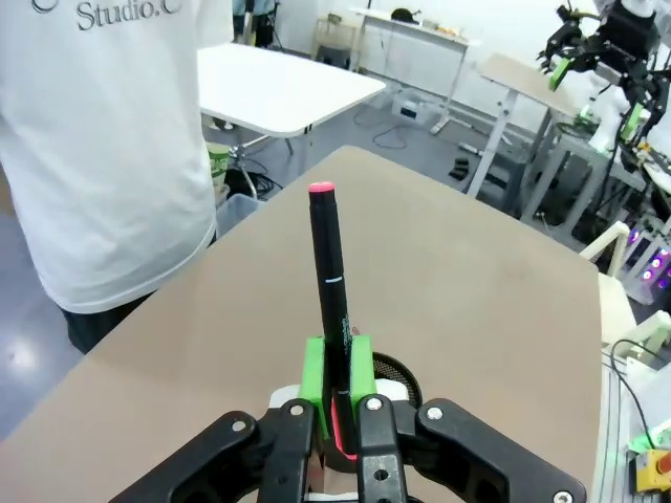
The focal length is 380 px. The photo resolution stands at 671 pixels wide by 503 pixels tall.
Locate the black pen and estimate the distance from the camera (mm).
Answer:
[332,284], 131 mm

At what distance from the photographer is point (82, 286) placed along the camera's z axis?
1.514ft

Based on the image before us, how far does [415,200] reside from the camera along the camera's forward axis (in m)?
0.688

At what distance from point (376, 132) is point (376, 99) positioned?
27.26 inches

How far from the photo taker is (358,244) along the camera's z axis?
572 millimetres

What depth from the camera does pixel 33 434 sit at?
274mm

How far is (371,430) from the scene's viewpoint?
0.096 m

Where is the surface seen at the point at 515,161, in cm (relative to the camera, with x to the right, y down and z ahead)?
(115.6, -63.3, 223.5)

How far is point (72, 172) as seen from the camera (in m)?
0.366

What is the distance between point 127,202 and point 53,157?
0.124 meters

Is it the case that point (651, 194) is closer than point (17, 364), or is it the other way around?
point (17, 364)

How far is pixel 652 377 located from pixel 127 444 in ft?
2.936

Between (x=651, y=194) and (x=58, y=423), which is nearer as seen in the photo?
(x=58, y=423)

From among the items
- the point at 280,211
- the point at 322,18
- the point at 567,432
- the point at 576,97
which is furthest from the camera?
the point at 322,18

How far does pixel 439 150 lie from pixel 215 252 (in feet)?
9.645

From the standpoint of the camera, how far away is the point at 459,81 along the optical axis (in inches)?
142.45

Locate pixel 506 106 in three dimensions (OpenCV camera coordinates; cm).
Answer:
(95.7, -86.3, 188.4)

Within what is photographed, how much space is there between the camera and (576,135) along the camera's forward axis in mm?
1805
